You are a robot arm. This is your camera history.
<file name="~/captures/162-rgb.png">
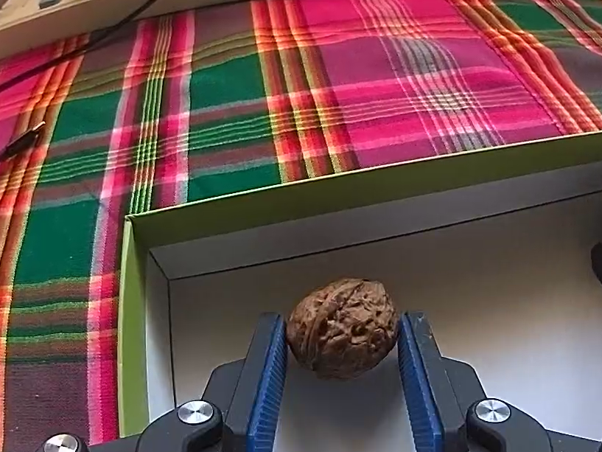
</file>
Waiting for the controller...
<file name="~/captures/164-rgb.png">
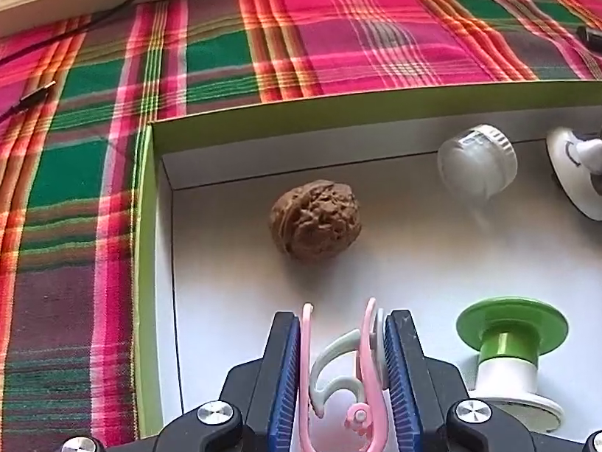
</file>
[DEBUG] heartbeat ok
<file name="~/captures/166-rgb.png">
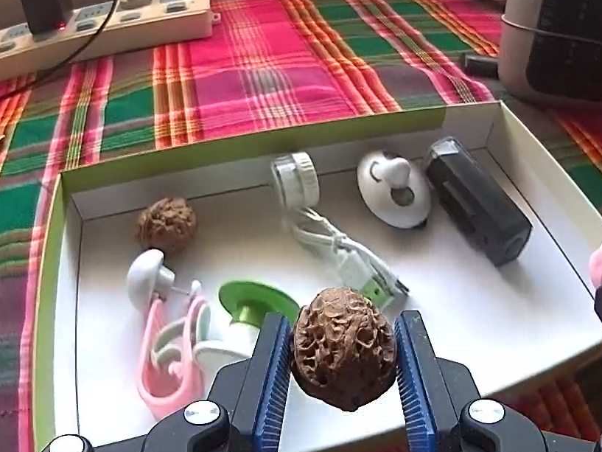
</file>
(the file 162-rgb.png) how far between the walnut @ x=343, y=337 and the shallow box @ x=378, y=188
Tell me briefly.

Close to 4.5 cm.

